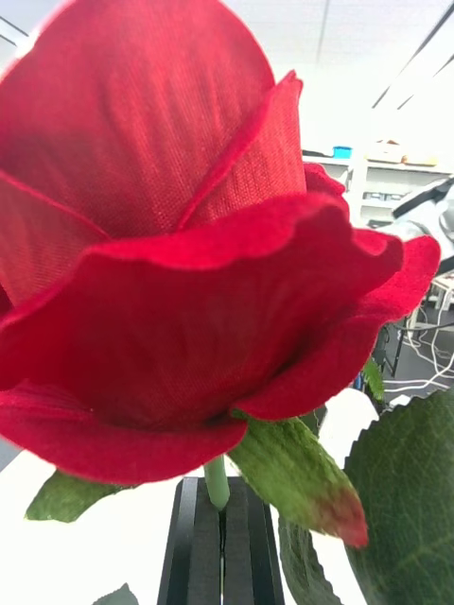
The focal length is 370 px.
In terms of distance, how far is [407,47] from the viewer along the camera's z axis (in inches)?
143.39

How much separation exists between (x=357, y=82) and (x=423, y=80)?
2.435ft

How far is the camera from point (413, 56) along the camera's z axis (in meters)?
3.780

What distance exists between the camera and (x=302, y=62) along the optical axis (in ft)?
13.654

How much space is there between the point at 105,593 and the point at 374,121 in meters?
6.196

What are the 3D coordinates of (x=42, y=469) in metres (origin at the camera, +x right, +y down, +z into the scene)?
(-0.321, 0.293, 0.645)

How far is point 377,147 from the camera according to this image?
5223mm

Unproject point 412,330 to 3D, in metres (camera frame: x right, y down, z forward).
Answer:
(2.011, 0.298, 3.950)

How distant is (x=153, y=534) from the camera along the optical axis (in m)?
0.539

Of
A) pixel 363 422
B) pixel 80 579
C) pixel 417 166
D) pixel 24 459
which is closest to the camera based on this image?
pixel 80 579

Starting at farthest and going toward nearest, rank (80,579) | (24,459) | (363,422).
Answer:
(363,422) → (24,459) → (80,579)

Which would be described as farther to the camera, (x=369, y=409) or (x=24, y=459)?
(x=369, y=409)

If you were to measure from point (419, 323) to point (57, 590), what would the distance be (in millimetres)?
4489

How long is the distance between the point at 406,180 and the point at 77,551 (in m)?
5.965

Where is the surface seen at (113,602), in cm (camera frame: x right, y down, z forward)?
(-13.4, 36.3, 44.3)

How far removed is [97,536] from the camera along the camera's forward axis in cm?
52.7

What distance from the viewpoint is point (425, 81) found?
4.344 metres

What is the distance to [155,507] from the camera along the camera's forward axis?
1.931 ft

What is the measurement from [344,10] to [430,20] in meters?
0.767

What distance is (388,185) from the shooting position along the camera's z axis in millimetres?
5373

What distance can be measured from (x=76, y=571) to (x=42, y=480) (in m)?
0.192

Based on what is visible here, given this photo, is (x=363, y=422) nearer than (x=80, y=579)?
No
